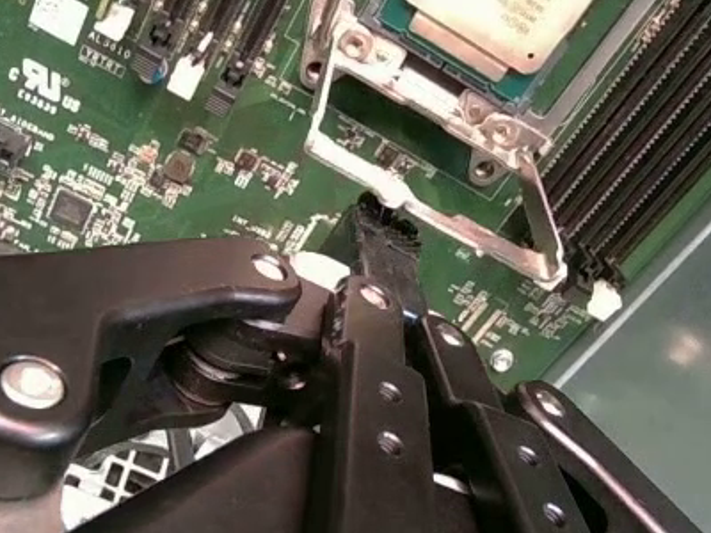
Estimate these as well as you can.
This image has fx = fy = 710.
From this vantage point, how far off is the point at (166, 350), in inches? 4.3 in
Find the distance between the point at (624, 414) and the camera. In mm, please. 207 mm
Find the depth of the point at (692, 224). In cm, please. 21.4 cm
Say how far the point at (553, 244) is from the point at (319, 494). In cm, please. 14.1 cm
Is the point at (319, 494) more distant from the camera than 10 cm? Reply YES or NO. NO
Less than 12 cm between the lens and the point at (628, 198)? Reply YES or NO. NO
